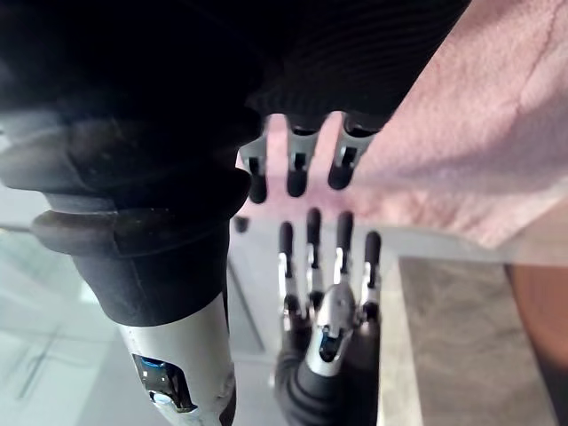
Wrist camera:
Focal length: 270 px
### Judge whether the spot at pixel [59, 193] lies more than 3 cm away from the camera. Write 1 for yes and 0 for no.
1

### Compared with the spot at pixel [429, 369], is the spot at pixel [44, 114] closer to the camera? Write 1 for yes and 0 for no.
1

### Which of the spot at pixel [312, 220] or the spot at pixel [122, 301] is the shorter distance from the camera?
The spot at pixel [122, 301]

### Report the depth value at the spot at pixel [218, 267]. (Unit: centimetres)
7 cm

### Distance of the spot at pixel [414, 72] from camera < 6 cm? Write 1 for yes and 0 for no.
0

